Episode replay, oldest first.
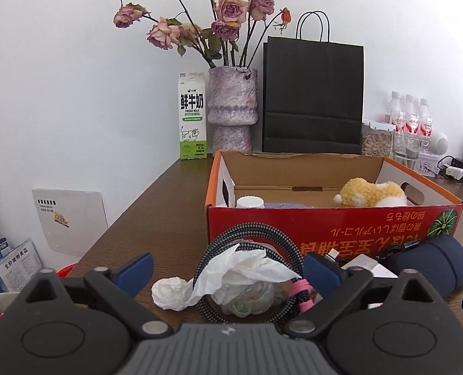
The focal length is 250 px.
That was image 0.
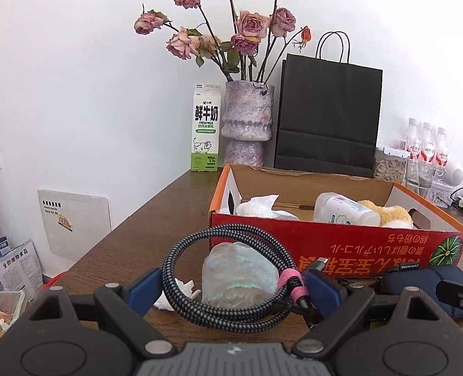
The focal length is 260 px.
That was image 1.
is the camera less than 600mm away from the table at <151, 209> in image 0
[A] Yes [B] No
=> A
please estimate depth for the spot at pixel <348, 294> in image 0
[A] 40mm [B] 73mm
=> B
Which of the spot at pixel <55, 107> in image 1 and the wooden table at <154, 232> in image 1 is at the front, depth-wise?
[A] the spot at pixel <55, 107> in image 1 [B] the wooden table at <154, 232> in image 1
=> B
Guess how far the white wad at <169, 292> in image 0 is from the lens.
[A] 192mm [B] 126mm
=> A
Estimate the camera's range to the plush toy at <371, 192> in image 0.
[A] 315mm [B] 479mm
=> A
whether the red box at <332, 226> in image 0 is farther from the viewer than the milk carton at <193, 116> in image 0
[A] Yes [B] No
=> B
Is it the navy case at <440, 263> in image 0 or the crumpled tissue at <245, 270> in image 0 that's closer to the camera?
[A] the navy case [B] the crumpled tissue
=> B
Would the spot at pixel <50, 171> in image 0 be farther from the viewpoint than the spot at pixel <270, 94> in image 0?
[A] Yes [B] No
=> A
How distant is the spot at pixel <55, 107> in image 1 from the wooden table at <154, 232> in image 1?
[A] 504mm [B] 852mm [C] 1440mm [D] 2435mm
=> B
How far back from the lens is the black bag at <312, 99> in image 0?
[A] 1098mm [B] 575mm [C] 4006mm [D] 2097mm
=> B
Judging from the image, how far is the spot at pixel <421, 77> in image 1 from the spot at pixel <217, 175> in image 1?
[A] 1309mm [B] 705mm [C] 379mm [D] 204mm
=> B
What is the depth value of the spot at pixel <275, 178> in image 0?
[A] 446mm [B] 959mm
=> A
